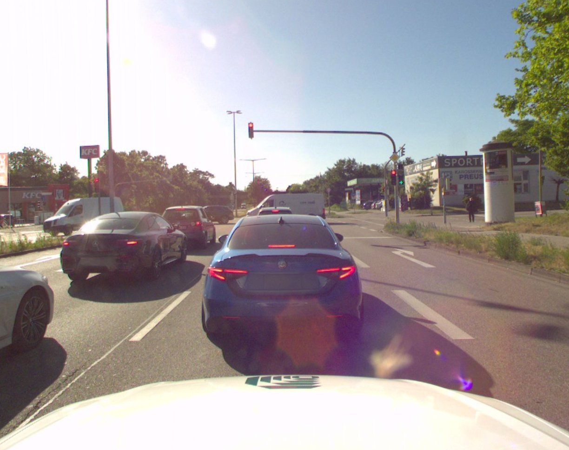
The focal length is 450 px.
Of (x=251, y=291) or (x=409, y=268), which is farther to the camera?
(x=409, y=268)

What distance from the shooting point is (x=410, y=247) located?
16257 millimetres

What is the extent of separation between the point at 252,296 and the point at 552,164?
1545 cm

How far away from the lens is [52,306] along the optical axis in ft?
17.5

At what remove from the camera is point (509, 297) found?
7508 mm

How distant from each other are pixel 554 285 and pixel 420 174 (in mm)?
56340

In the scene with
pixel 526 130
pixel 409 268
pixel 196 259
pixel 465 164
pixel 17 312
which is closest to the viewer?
pixel 17 312

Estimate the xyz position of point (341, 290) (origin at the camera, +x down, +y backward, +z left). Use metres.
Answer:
(0.66, -4.75, -0.59)

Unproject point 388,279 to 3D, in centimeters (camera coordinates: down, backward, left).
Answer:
(107, -915, -208)

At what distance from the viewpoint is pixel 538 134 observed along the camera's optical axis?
17.6 metres

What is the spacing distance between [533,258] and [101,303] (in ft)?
31.1

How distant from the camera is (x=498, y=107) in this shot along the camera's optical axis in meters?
25.4

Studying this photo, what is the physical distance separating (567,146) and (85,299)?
16.4 meters

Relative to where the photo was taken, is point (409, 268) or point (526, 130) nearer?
point (409, 268)

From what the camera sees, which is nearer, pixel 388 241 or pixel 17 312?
pixel 17 312

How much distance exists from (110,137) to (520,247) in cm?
2183

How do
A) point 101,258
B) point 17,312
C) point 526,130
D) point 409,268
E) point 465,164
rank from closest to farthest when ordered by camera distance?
point 17,312 → point 101,258 → point 409,268 → point 526,130 → point 465,164

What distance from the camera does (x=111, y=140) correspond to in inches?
1010

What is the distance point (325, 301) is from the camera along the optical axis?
4707 millimetres

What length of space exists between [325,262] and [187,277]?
559cm

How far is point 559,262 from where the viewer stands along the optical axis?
9.90m

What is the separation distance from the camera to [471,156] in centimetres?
5506

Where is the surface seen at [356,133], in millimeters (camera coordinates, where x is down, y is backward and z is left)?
(-4999, -24798, -3938)
